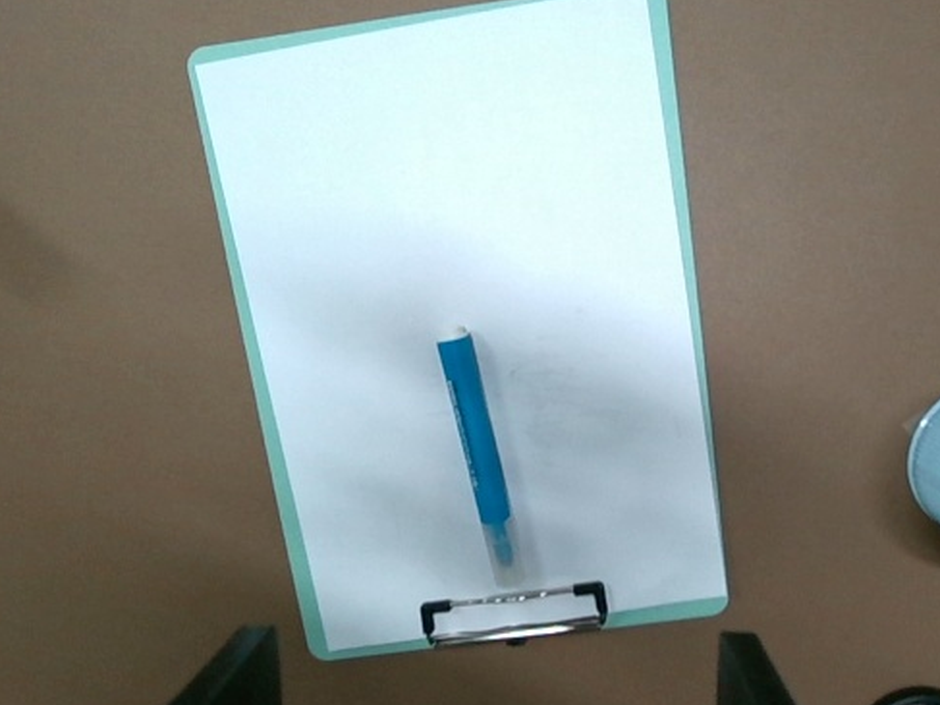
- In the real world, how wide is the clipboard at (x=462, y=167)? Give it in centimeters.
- 22.1 cm
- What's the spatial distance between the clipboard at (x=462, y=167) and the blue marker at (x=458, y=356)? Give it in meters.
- 0.089 m
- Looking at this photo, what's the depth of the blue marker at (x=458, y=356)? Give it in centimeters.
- 35.1 cm
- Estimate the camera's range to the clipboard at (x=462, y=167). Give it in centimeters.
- 35.1 cm
